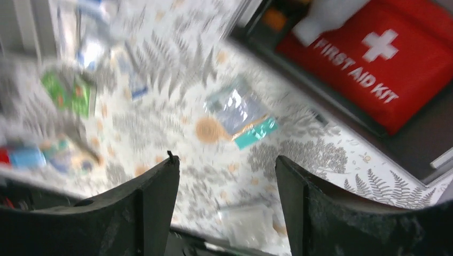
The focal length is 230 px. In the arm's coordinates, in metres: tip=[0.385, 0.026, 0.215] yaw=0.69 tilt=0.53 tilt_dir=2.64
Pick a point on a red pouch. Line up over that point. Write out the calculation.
Red pouch: pixel (381, 58)
Where the gripper would land: (259, 88)
Gap right in the image ≈ 0.143 m
Gap up in the image ≈ 0.049 m
Image right, in the arm's axes = (cos(yaw), sin(yaw)) = (cos(0.69), sin(0.69)) = (0.771, 0.637)
Image up, in the arm's axes = (-sin(yaw), cos(yaw)) = (-0.637, 0.771)
Move = gap right · image right + gap up · image up = 0.143 · (0.771, 0.637) + 0.049 · (-0.637, 0.771) = (0.079, 0.129) m
Target = tip + move = (0.385, 0.026) + (0.079, 0.129) = (0.464, 0.155) m
Distance to move = √(0.079² + 0.129²) = 0.151 m
Lined up before the move (within 0.02 m)? 0.151 ≥ 0.02, so no
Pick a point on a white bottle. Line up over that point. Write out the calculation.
White bottle: pixel (330, 12)
Where the gripper would land: (259, 88)
Gap right in the image ≈ 0.078 m
Gap up in the image ≈ 0.098 m
Image right, in the arm's axes = (cos(yaw), sin(yaw)) = (cos(0.69), sin(0.69)) = (0.771, 0.637)
Image up, in the arm's axes = (-sin(yaw), cos(yaw)) = (-0.637, 0.771)
Move = gap right · image right + gap up · image up = 0.078 · (0.771, 0.637) + 0.098 · (-0.637, 0.771) = (-0.002, 0.125) m
Target = tip + move = (0.385, 0.026) + (-0.002, 0.125) = (0.383, 0.151) m
Distance to move = √((-0.002)² + 0.125²) = 0.125 m
Lined up before the move (within 0.02 m)? 0.125 ≥ 0.02, so no
